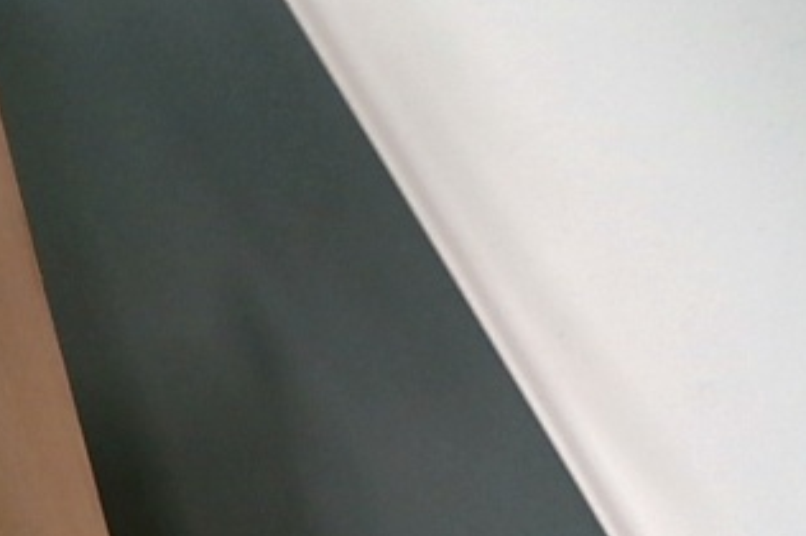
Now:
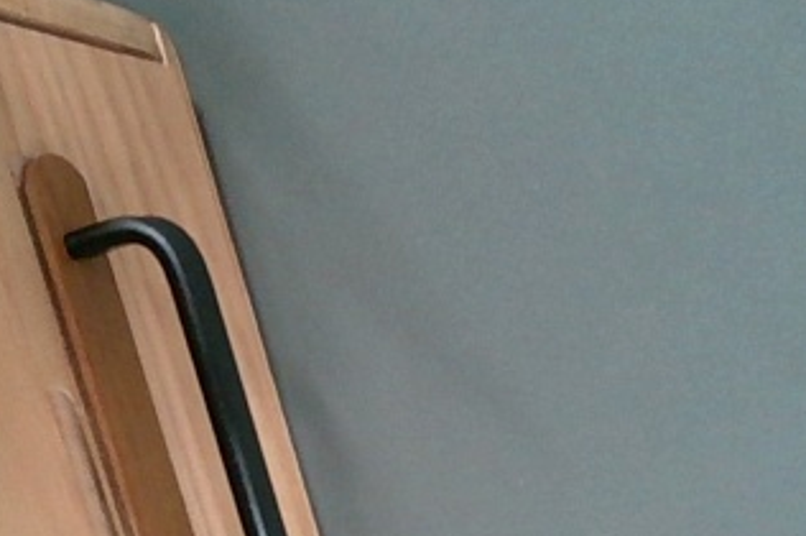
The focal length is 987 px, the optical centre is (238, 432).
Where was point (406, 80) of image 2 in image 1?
hidden
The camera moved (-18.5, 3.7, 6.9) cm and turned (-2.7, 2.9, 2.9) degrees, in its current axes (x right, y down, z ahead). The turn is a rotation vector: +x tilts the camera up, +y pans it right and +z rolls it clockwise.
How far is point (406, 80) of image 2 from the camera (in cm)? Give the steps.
Same point in image 1: hidden, so can't triangulate
Depth by eye ≈ 34.2 cm
